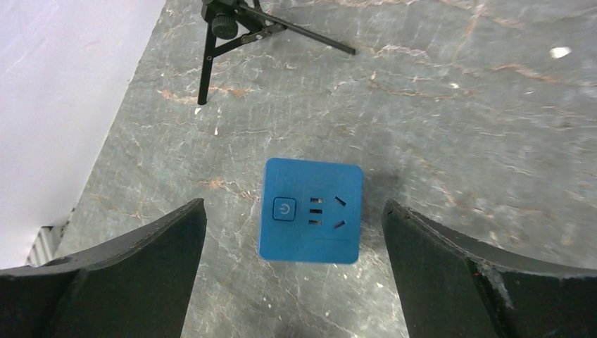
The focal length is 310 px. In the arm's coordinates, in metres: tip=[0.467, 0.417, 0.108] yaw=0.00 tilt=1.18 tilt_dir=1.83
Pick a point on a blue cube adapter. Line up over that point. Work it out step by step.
Blue cube adapter: at (310, 229)
Where the gripper would land: (323, 209)
Error right in the picture ~ -0.008 m
Error up in the picture ~ -0.011 m
Picture right, in the arm's axes = (cos(yaw), sin(yaw)) = (cos(0.00), sin(0.00)) = (1.000, 0.000)
Picture up, in the arm's axes = (-sin(yaw), cos(yaw)) = (0.000, 1.000)
Move = error right * picture right + error up * picture up = -0.008 * (1.000, 0.000) + (-0.011) * (0.000, 1.000) = (-0.008, -0.011) m
Goal = tip + move = (0.467, 0.417) + (-0.008, -0.011) = (0.459, 0.406) m
Distance to move = sqrt((-0.008)**2 + (-0.011)**2) = 0.014 m
Lined up before moving (within 0.02 m)? 0.014 < 0.02, so yes
